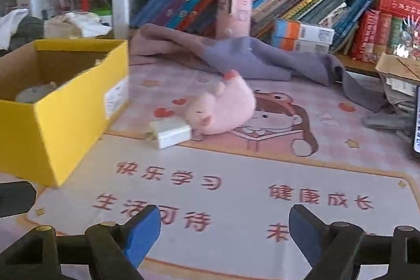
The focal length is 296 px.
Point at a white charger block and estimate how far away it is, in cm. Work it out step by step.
Location: (170, 133)
Edge pixels: (163, 118), (172, 145)
Apparent span = sqrt((172 - 163)^2 + (145 - 118)^2) = 28 px
Actual span ≈ 4.1 cm
Depth = focal length * actual span / apparent span = 296 * 4.1 / 28 = 43.3 cm
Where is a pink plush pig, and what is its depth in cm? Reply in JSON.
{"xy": [219, 110], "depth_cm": 41.3}
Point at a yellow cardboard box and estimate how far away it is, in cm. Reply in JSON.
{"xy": [36, 122], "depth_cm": 26.5}
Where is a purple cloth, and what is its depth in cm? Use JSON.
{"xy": [253, 55], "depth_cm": 61.9}
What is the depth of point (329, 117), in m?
0.521
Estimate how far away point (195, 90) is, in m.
0.568
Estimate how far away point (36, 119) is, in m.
0.263
